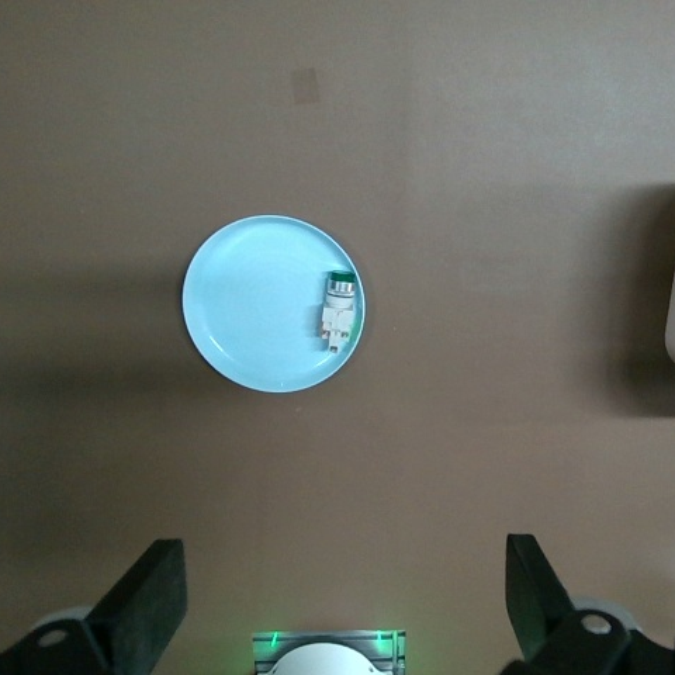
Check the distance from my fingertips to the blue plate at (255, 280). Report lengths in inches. 17.1 inches
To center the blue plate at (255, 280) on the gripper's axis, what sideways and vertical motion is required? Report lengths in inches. 4.8 inches to the left and 3.6 inches up
